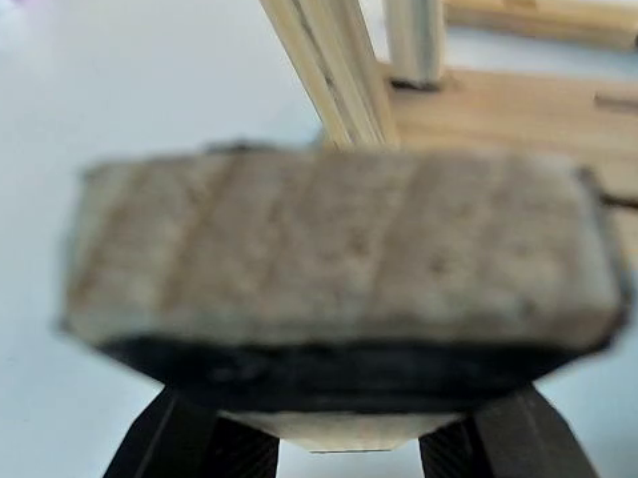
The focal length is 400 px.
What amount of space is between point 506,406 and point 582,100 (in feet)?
0.917

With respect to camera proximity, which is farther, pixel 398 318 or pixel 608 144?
pixel 608 144

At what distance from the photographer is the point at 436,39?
0.280m

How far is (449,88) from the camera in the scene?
0.300 meters

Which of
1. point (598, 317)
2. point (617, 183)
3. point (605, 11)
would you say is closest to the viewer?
point (598, 317)

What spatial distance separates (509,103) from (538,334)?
0.288m

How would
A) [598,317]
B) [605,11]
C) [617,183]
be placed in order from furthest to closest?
1. [605,11]
2. [617,183]
3. [598,317]

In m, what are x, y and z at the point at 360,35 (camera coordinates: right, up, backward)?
(0.018, 0.089, -0.186)

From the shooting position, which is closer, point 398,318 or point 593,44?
point 398,318

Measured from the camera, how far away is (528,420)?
0.058 meters

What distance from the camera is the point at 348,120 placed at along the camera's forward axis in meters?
0.222

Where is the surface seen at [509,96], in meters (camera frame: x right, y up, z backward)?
(0.132, 0.098, -0.284)

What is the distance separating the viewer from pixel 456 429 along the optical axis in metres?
0.061

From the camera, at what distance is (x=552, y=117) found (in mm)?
265

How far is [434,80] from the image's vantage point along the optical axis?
30.3 centimetres

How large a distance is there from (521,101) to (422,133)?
0.071 metres

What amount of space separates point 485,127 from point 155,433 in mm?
270

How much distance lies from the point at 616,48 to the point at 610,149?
15.0cm

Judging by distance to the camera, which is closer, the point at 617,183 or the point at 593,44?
the point at 617,183

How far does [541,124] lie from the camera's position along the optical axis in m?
0.263

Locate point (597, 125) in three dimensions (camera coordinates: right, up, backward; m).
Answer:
(0.174, 0.070, -0.254)

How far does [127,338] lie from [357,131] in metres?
0.204

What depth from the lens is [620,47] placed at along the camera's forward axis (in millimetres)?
328
